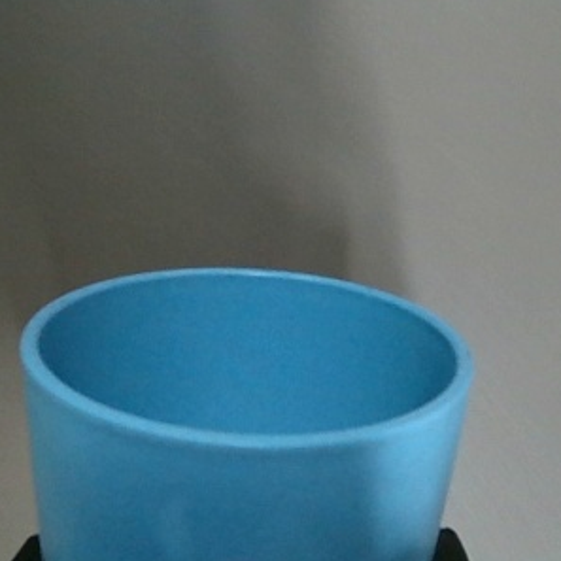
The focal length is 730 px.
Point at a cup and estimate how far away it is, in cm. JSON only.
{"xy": [201, 552], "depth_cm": 10.3}
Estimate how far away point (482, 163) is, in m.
0.195
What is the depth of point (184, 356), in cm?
15.8
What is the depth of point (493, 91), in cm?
19.1
